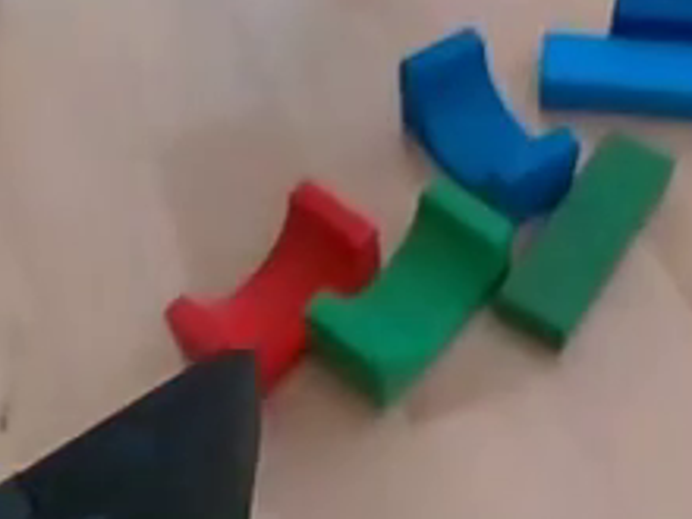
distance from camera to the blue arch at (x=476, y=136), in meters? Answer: 0.340 m.
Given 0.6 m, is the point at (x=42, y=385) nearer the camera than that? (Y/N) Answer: Y.
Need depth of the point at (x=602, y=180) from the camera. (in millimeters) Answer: 322 mm.
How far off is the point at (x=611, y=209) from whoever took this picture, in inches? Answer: 12.5 in.
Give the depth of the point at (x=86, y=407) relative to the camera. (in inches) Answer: 12.3 in.
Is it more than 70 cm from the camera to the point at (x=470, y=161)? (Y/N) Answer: N.
